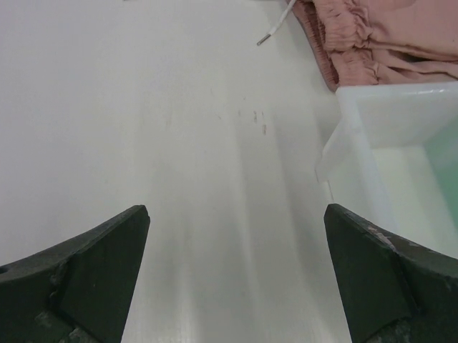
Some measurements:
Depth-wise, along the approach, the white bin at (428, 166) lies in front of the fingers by 9.8 centimeters.
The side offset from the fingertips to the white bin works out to 17.2 centimeters to the right.
